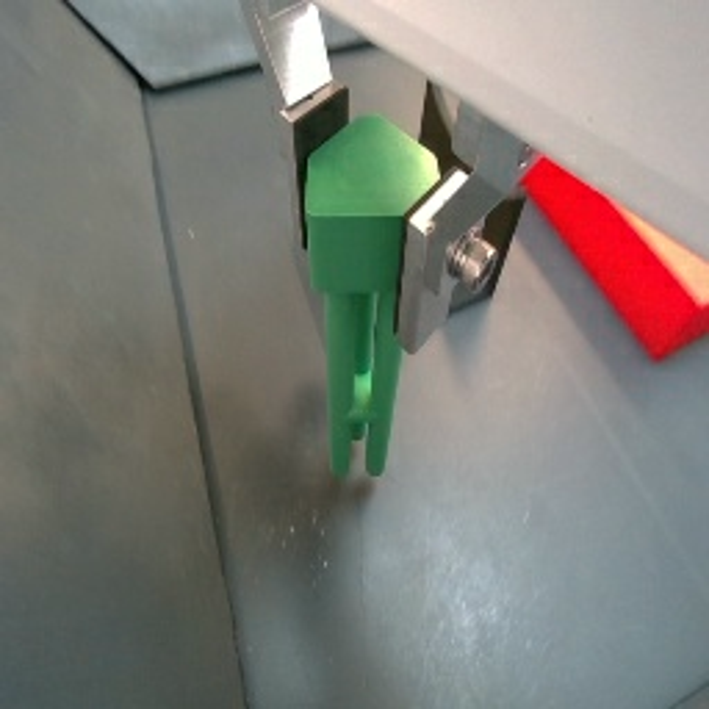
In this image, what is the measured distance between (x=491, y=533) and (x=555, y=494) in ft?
0.15

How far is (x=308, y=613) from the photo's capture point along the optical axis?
231 millimetres

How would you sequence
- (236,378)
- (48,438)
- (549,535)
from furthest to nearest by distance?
(236,378) → (549,535) → (48,438)

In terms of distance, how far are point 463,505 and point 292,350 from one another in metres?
0.14

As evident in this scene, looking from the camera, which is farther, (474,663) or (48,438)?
(474,663)

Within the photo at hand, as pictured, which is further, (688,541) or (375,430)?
(688,541)

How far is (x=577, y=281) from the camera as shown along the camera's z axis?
33.8cm

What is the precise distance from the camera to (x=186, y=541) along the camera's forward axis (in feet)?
0.73

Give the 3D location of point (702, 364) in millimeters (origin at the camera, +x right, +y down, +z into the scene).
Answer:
(255, 5, 307)

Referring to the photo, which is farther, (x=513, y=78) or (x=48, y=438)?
(x=48, y=438)

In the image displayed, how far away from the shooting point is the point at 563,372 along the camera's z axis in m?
0.30

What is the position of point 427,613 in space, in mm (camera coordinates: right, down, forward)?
(44, 105, 232)

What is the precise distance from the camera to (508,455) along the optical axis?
27.3 cm

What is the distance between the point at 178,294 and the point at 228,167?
0.12m

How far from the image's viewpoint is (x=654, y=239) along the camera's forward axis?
289 millimetres

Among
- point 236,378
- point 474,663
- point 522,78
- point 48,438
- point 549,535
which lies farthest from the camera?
point 236,378

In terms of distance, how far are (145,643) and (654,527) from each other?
0.28m

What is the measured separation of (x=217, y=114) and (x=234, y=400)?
24.6 centimetres

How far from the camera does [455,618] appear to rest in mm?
232

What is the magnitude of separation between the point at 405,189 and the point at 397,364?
0.222 ft

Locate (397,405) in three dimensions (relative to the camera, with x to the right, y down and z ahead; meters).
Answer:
(0.034, 0.026, 0.287)

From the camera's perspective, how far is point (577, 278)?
0.34 m

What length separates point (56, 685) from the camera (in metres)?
0.16
